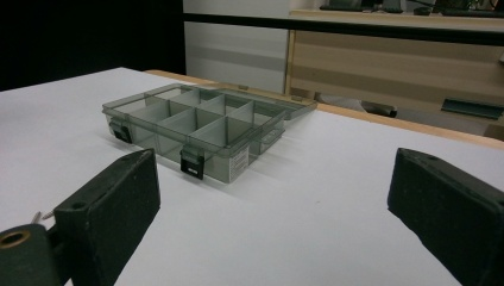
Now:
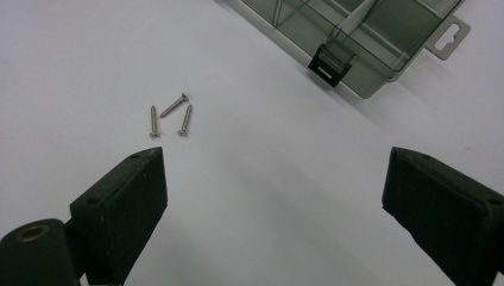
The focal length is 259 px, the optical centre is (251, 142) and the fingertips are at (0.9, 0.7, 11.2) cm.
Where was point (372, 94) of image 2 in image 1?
[233, 179]
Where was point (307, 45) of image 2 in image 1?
[179, 158]
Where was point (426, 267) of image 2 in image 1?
out of view
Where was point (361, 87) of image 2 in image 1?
[222, 175]
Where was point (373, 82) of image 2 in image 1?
[226, 167]
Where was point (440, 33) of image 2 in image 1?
[263, 133]
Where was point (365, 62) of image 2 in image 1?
[208, 150]
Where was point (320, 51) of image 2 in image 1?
[182, 155]
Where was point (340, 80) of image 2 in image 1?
[203, 173]
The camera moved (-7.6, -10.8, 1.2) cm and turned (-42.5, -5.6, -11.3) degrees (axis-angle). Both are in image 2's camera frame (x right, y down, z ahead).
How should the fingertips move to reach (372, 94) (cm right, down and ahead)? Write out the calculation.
Same point in image 1: (233, 179)
Lens distortion: small
With the camera's turn undone = (233, 179) rotated by (42.5, 5.6, 11.3) degrees = (273, -36)
Parallax in y = -36 - 94 = -130 px
Pixels from centre = -36 - 142 = -178 px
Depth = (focal length * move down - pixels from centre * move ahead) / parallax = (259 * (-10.8) - (-178) * 1.2) / (-130) = (-2797.2 - (-213.6)) / (-130) = -2583.6 / (-130) = 19.9 cm
Right of the camera = (x - centre x) * depth / focal length = (372 - 251) * 19.9 / 259 = 9.3 cm
Down from the camera = (y - centre y) * depth / focal length = (94 - 142) * 19.9 / 259 = -3.7 cm
From the fingertips = (right, down, depth) - fingertips = (9.3, -3.7, 19.9) - (0.9, 0.7, 11.2) = (8.4, -4.4, 8.7) cm
Between the fingers? no
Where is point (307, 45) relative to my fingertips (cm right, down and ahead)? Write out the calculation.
Same point in image 1: (179, 158)
Lens distortion: small
With the camera's turn undone = (179, 158) rotated by (42.5, 5.6, 11.3) degrees = (210, -82)
Parallax in y = -82 - 45 = -127 px
Pixels from centre = -82 - 142 = -224 px
Depth = (focal length * move down - pixels from centre * move ahead) / parallax = (259 * (-10.8) - (-224) * 1.2) / (-127) = (-2797.2 - (-268.8)) / (-127) = -2528.4 / (-127) = 19.9 cm
Right of the camera = (x - centre x) * depth / focal length = (307 - 251) * 19.9 / 259 = 4.3 cm
Down from the camera = (y - centre y) * depth / focal length = (45 - 142) * 19.9 / 259 = -7.5 cm
From the fingertips = (right, down, depth) - fingertips = (4.3, -7.5, 19.9) - (0.9, 0.7, 11.2) = (3.4, -8.2, 8.7) cm
Between the fingers? no
